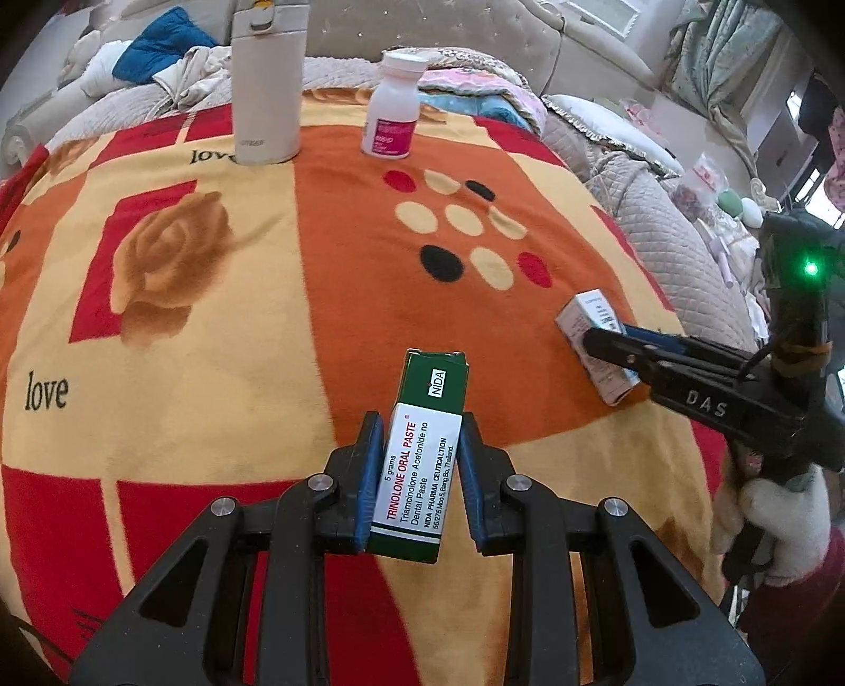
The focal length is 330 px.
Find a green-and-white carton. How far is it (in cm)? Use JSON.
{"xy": [412, 498], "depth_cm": 9.2}
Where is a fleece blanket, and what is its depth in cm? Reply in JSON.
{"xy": [206, 322], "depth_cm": 15.3}
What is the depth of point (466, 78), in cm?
70.2
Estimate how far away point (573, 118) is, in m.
1.07
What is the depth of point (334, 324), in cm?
17.2
